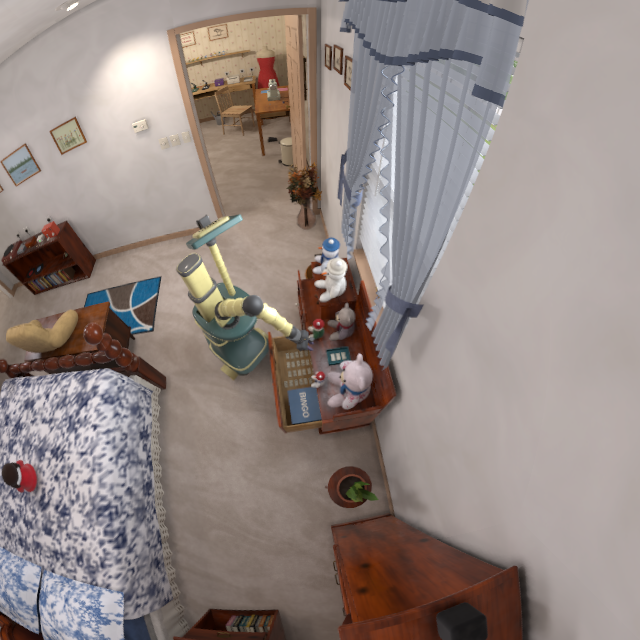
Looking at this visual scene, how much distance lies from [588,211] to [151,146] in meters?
2.976

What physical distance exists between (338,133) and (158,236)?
2401mm

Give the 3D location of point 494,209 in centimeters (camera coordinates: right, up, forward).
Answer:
(38.0, 24.1, 52.9)

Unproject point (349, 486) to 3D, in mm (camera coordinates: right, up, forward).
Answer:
(161, -911, 1423)

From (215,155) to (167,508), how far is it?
4.749m

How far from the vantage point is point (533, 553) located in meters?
0.404

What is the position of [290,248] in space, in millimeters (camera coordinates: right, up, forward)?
(-304, 736, 2950)

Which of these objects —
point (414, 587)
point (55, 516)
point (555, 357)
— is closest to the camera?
point (555, 357)

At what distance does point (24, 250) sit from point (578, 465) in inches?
177.44

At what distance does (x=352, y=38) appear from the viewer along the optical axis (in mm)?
995

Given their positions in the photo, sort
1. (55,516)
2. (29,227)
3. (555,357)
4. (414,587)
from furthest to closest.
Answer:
(29,227) > (55,516) > (414,587) > (555,357)

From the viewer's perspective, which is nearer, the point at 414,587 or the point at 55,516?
the point at 414,587

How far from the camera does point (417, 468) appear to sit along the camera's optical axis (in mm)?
1217

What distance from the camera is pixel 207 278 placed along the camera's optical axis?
60.18 inches

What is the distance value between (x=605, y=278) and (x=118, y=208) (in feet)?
11.809

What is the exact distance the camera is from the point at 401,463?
1.466 m

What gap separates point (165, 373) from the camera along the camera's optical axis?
2277mm

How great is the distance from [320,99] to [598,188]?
2.483 m

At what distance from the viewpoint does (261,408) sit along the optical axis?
215.6 centimetres

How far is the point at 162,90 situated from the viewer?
1623 millimetres

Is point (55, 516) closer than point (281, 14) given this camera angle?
Yes

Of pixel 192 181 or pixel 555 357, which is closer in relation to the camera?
pixel 555 357

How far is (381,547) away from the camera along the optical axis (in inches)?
40.64
